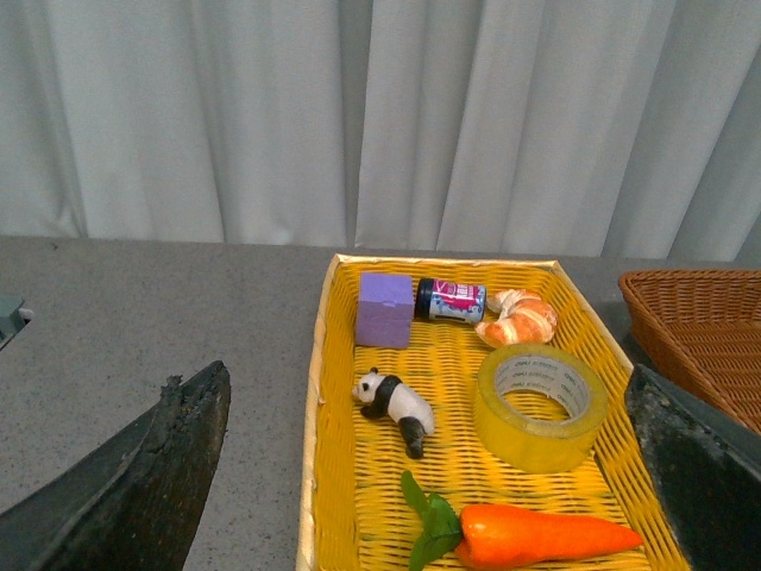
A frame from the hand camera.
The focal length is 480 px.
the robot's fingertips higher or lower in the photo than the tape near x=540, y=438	higher
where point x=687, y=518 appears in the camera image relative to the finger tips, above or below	below
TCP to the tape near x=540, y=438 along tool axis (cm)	18.8
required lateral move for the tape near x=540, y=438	right
